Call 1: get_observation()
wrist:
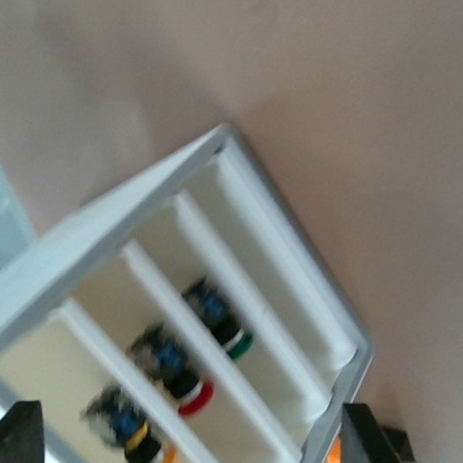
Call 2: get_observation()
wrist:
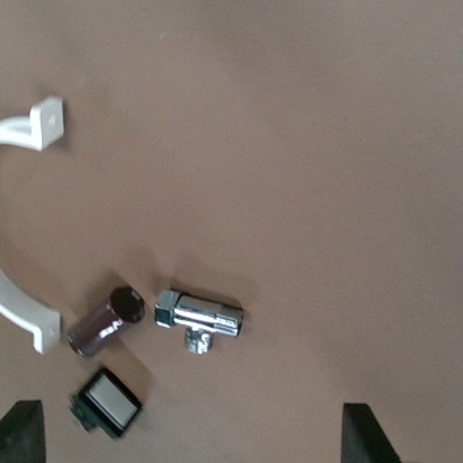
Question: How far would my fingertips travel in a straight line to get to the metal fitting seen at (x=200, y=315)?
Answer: 17.5 cm

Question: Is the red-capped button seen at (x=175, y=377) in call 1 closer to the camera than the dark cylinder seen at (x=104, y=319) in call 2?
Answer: nope

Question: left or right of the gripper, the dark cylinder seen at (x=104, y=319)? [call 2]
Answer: left

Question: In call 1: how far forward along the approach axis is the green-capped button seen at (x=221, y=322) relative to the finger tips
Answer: 31.2 cm

